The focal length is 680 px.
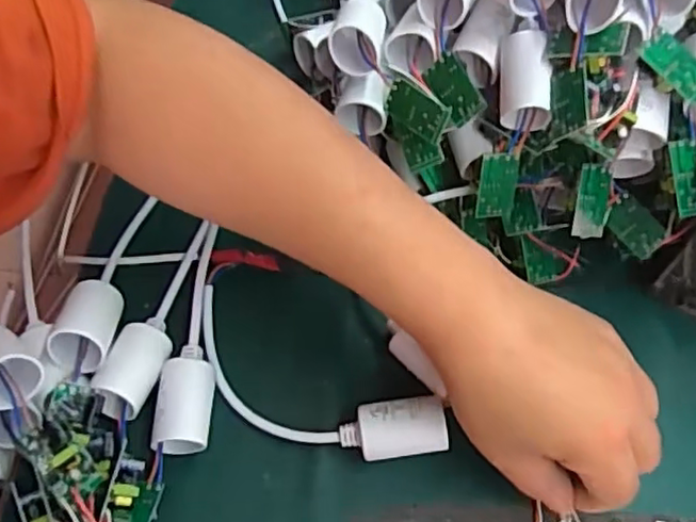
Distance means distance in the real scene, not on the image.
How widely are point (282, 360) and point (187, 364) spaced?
5.4cm

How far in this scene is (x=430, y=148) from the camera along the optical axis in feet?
1.201

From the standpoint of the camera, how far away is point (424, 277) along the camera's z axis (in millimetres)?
295

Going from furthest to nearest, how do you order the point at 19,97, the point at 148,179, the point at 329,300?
the point at 329,300, the point at 148,179, the point at 19,97

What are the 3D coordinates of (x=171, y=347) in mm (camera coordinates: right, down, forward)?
(-93, 46, 365)

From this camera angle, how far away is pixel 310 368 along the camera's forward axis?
0.378m

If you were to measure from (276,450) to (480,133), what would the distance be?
0.198m

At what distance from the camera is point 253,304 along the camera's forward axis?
15.91 inches

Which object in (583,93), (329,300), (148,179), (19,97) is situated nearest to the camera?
(19,97)

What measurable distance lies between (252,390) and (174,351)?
0.150 feet

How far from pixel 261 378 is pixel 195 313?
52 mm

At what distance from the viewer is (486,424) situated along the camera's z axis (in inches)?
11.74

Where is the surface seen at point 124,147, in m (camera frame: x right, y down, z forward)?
(-0.108, -0.055, 0.334)

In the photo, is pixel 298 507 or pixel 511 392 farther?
pixel 298 507

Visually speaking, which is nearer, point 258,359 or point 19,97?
point 19,97

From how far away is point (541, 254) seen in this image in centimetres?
39.9

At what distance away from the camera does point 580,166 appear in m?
0.360

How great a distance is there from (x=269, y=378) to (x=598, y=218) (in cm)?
19.9

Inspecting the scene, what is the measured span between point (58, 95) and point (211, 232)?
0.135 m

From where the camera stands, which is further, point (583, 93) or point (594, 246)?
point (594, 246)

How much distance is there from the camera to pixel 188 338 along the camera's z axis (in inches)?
14.56

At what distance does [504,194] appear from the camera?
362 millimetres

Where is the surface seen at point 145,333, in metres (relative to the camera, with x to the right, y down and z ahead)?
(-0.106, 0.038, 0.363)
